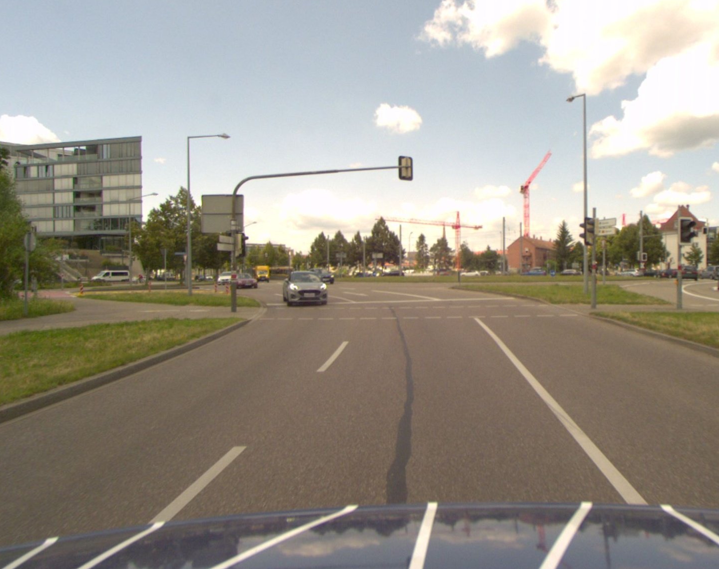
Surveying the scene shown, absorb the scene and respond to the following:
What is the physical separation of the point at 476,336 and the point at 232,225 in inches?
456

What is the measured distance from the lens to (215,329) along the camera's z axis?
1351cm

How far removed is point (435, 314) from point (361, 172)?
6520 mm

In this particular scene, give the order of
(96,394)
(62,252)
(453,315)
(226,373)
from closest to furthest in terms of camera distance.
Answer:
1. (96,394)
2. (226,373)
3. (453,315)
4. (62,252)

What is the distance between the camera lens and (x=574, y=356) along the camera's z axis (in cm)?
769

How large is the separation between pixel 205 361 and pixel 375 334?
4182 mm

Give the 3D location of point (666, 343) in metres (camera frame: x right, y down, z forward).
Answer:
(5.84, 1.12, 7.84)

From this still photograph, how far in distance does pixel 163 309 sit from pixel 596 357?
1885cm

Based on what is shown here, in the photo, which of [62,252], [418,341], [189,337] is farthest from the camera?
[62,252]

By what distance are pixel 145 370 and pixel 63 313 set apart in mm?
11862

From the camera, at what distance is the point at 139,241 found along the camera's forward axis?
59.5m

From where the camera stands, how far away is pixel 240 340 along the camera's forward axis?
12188mm

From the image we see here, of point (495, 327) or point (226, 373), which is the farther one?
point (495, 327)

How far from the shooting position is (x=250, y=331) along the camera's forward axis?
14038mm

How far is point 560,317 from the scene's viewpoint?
13615 millimetres

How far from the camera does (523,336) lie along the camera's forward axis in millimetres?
10391

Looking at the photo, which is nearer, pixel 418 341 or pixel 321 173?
pixel 418 341

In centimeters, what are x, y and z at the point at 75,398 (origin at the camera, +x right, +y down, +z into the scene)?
(-372, 153, 691)

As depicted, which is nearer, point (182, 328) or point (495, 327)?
point (495, 327)

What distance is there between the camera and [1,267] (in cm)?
1997

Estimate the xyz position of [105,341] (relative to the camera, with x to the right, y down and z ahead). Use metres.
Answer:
(-5.58, 1.28, 11.45)

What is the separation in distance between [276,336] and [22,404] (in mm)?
6447

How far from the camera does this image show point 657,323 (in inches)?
399
